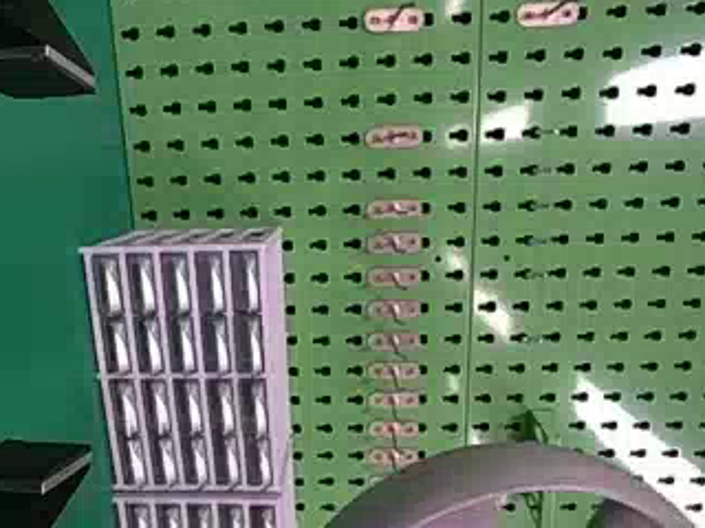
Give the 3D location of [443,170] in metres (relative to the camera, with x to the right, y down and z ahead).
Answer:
(0.127, -0.131, 0.677)

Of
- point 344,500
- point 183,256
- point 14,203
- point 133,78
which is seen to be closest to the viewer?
point 14,203

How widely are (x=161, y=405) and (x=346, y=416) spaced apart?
29.7 cm

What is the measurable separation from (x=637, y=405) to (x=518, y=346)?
214mm

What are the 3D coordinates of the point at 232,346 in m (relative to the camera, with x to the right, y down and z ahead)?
(-0.144, 0.099, 0.561)

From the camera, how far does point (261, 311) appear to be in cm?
55.5

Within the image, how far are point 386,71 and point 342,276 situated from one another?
0.291 meters

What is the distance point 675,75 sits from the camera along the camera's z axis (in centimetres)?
65.8

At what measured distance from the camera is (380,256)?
27.62 inches

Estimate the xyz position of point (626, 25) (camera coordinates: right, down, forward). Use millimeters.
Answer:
(357, -312, 643)

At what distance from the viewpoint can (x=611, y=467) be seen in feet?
0.893

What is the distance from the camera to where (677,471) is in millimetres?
786

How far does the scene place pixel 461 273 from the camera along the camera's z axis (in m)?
0.725

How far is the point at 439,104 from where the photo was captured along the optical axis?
0.658m

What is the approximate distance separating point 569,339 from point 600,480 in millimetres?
523

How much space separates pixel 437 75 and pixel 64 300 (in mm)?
546

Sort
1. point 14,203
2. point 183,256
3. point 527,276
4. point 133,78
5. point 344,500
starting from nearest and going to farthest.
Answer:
point 14,203 → point 183,256 → point 133,78 → point 527,276 → point 344,500

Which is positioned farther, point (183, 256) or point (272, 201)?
point (272, 201)

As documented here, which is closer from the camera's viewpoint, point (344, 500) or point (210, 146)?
point (210, 146)

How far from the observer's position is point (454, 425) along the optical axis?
0.775 metres

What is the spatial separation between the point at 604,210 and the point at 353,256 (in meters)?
0.360

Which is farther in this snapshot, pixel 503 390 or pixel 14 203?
pixel 503 390

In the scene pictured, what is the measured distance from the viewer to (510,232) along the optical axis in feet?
2.289
